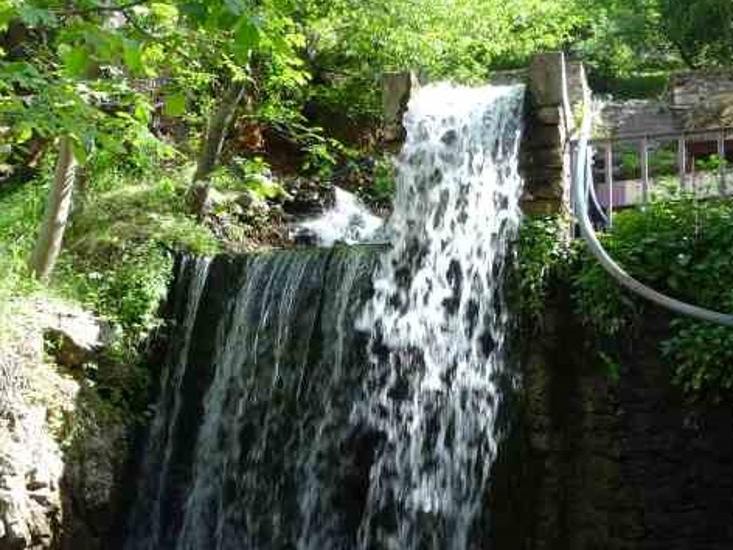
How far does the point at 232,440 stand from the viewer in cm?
658

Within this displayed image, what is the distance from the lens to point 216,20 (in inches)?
94.5

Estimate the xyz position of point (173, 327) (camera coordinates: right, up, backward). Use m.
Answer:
(-1.68, -0.45, -7.33)

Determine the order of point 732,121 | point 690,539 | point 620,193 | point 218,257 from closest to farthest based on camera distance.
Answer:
point 690,539, point 218,257, point 620,193, point 732,121

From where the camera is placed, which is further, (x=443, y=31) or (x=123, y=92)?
(x=443, y=31)

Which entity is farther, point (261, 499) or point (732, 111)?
point (732, 111)

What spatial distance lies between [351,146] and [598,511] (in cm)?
743

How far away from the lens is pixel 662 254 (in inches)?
217

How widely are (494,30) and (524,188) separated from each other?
5.47 metres

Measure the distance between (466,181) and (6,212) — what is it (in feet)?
15.5

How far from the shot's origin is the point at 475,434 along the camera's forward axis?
584cm

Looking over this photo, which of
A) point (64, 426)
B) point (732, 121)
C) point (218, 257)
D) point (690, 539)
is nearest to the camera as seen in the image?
point (690, 539)

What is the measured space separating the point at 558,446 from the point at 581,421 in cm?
23

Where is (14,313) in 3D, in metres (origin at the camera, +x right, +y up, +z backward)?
(-2.46, -0.27, -5.91)

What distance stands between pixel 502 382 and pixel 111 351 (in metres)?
3.07

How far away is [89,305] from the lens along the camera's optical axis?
22.2 feet

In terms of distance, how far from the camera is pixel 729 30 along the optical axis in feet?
51.5

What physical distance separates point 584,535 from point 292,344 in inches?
105

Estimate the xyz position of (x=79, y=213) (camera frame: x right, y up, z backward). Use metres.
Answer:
(-2.95, 0.63, -8.67)

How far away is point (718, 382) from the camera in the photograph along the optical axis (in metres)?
5.13

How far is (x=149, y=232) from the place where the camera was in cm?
793

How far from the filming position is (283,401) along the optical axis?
21.6 feet

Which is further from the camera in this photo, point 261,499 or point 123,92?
point 261,499
